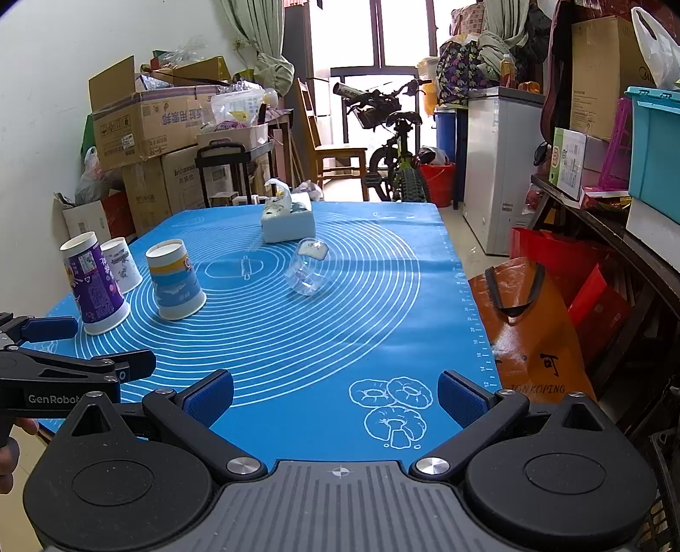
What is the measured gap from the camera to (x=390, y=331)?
329 mm

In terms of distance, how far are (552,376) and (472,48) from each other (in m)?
1.955

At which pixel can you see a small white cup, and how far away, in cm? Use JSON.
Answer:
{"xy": [121, 264], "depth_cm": 42.4}

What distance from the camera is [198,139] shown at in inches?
37.29

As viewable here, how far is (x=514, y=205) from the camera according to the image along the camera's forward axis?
131.7 cm

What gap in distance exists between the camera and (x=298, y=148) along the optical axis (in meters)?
2.017

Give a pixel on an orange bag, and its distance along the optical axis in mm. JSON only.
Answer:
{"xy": [530, 333], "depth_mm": 579}

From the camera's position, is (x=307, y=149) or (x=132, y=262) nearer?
(x=132, y=262)

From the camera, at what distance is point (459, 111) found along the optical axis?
71.53 inches

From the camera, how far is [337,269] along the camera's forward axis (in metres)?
0.455

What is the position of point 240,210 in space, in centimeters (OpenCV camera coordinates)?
(-24.8, -16.6, 76.6)

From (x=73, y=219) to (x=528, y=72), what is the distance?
8.630ft

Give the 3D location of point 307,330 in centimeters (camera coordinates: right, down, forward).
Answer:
(-3.5, 5.8, 33.9)

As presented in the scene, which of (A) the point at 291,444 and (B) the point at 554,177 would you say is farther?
(B) the point at 554,177

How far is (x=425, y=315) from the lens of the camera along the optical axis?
1.150 ft

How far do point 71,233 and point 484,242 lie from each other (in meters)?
1.997

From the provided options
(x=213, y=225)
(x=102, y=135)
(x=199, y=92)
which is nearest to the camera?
(x=213, y=225)

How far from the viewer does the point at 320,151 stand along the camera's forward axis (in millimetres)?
2010

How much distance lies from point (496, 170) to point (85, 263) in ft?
4.880
